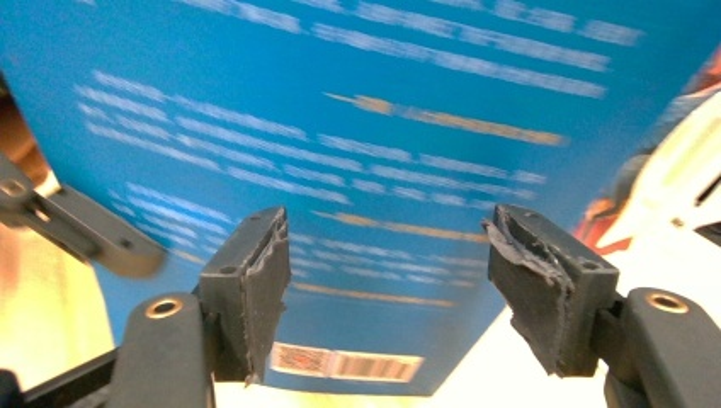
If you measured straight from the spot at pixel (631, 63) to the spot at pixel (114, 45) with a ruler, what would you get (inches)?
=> 5.5in
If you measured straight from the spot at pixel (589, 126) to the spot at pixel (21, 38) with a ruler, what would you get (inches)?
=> 6.4in
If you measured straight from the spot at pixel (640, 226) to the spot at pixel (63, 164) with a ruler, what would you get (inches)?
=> 15.1in
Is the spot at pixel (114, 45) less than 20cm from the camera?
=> yep
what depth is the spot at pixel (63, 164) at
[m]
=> 0.123m
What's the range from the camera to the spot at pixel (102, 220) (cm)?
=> 12.9cm
